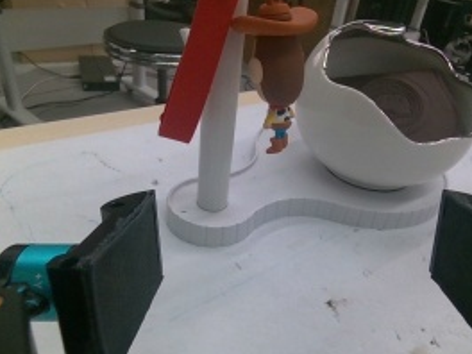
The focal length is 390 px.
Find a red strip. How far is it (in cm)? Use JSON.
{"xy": [197, 63], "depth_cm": 17.2}
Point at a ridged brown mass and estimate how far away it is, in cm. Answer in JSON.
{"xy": [412, 97], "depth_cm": 32.0}
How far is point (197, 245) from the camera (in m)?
0.241
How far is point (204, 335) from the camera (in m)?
0.191
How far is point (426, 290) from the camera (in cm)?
23.9
